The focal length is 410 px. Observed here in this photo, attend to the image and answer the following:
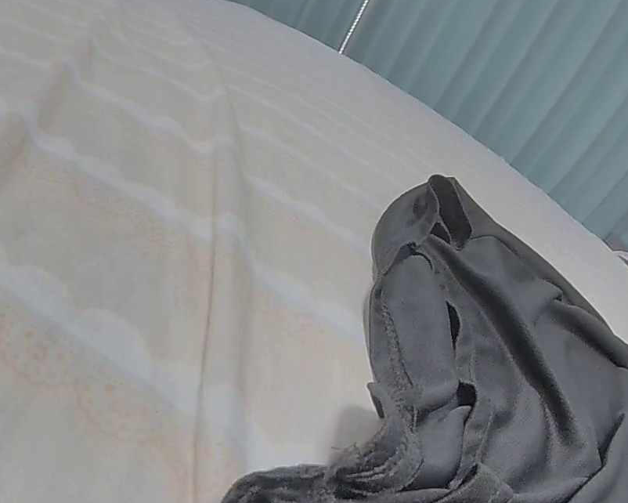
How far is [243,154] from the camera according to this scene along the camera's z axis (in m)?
0.252

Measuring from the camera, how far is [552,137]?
4.947 ft

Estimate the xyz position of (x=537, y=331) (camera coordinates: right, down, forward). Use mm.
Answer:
(156, 49, 268)

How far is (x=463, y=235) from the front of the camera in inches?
12.25

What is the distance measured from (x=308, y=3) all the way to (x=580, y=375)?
5.289 feet

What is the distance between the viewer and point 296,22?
152.7 centimetres

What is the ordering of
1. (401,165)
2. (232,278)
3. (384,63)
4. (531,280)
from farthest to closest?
(384,63) > (401,165) > (531,280) > (232,278)

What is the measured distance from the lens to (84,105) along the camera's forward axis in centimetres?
20.6

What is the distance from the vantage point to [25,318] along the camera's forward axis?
0.096 meters

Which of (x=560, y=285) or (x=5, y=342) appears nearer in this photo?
(x=5, y=342)

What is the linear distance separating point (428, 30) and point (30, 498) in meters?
1.709

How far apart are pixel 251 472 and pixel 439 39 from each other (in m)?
1.672

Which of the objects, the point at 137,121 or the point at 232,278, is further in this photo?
the point at 137,121

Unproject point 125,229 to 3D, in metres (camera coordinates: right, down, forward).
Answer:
(-0.072, -0.010, 0.147)

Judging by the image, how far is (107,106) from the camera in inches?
8.58

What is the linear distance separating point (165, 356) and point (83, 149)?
121mm

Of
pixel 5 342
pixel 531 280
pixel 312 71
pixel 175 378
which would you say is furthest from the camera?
pixel 312 71

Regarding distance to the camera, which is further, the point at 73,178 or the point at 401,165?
the point at 401,165

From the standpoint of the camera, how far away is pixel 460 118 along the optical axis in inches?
61.75

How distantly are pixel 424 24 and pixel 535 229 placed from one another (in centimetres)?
115.3

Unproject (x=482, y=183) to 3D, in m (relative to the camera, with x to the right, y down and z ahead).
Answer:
(0.262, -0.108, 0.634)

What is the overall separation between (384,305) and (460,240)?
0.144 meters

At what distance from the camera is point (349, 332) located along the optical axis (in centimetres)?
17.1
